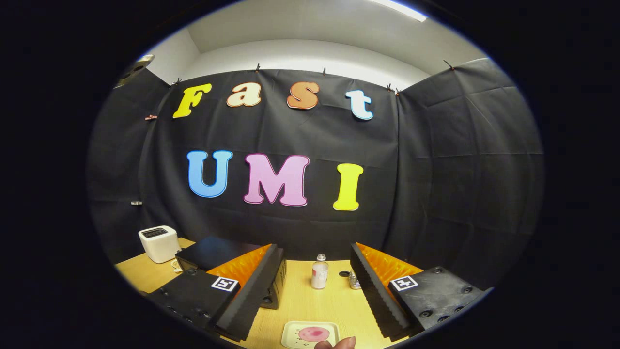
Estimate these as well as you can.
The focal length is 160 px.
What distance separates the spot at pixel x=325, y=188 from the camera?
approximately 34.1 in
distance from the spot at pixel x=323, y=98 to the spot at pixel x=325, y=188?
approximately 24.9 in
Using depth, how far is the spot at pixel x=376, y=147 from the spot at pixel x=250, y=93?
approximately 34.9 in
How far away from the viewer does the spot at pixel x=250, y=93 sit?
approximately 31.4 in
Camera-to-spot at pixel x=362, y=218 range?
approximately 35.6 in
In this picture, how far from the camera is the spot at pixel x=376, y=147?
approximately 36.0 in
